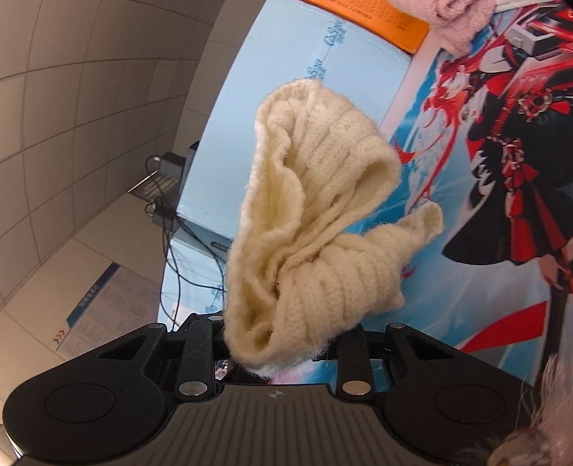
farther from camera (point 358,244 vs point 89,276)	point 89,276
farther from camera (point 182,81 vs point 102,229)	point 182,81
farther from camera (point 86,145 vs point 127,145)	point 127,145
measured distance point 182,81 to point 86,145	1.87 metres
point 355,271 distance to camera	0.08 metres
